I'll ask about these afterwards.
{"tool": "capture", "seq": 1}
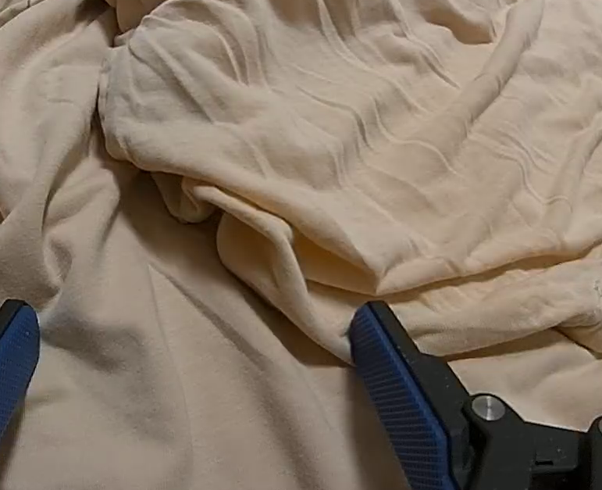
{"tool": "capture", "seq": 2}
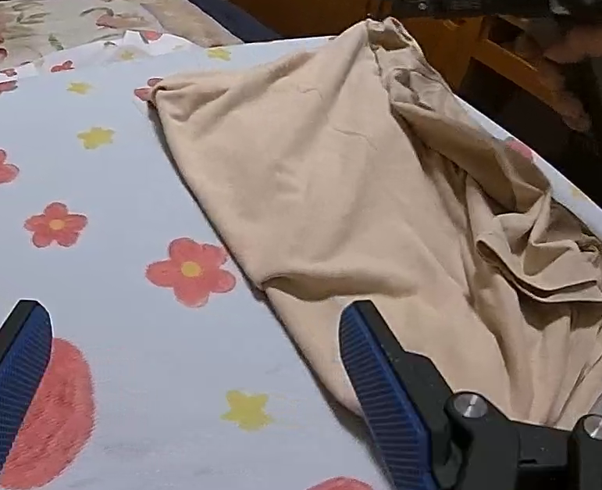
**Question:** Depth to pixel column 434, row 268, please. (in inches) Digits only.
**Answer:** 11.2

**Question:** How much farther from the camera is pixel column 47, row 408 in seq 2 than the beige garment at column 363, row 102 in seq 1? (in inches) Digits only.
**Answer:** 0.9

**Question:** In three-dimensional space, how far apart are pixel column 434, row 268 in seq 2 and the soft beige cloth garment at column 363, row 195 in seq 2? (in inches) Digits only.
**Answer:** 2.5

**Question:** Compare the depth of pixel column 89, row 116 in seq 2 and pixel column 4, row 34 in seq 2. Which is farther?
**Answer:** pixel column 4, row 34 in seq 2

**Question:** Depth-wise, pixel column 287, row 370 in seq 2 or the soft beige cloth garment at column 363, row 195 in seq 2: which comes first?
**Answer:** pixel column 287, row 370 in seq 2

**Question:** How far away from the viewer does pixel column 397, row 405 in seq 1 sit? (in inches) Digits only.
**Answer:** 3.6

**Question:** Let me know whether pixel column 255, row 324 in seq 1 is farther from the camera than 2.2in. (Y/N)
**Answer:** Y

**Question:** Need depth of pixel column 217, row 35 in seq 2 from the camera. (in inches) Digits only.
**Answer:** 44.2

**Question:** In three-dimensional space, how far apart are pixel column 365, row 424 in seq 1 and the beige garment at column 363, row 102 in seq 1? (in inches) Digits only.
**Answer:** 3.6

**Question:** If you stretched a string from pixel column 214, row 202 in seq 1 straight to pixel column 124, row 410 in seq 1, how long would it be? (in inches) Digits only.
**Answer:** 2.1

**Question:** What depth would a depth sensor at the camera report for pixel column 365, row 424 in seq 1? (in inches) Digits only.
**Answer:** 4.3

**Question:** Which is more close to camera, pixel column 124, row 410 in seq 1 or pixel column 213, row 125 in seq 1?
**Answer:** pixel column 124, row 410 in seq 1

